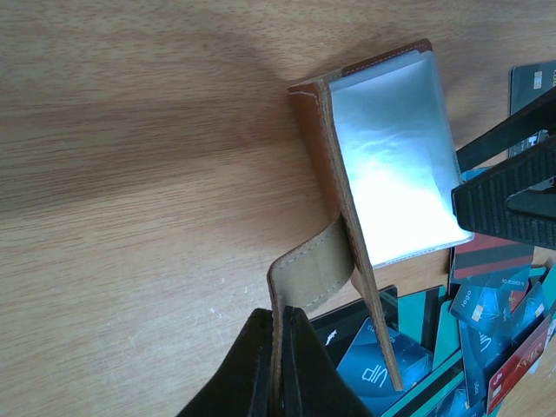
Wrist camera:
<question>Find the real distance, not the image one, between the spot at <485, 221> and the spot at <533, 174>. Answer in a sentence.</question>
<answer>From the spot at <485, 221> to the spot at <533, 174> it is 2.0 cm.</answer>
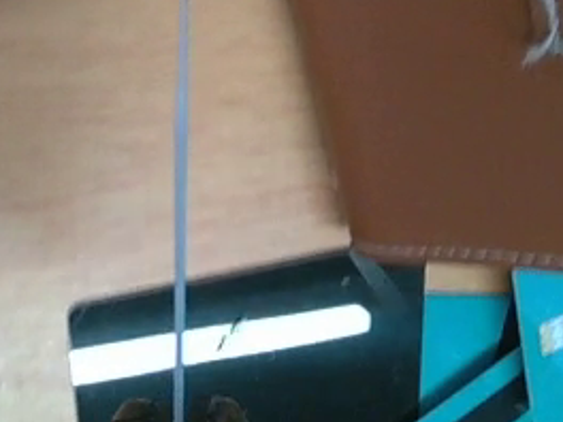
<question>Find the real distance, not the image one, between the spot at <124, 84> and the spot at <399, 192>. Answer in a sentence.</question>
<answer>From the spot at <124, 84> to the spot at <399, 192> it is 5.8 cm.</answer>
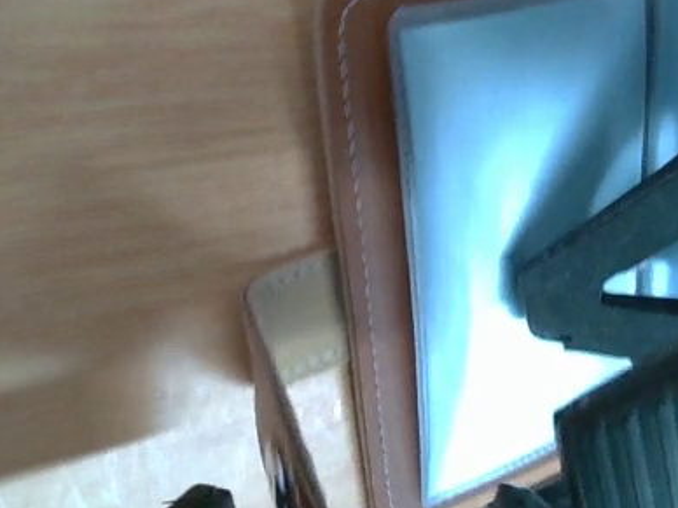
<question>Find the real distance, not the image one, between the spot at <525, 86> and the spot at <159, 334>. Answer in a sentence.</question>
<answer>From the spot at <525, 86> to the spot at <159, 334> it is 7.4 cm.</answer>
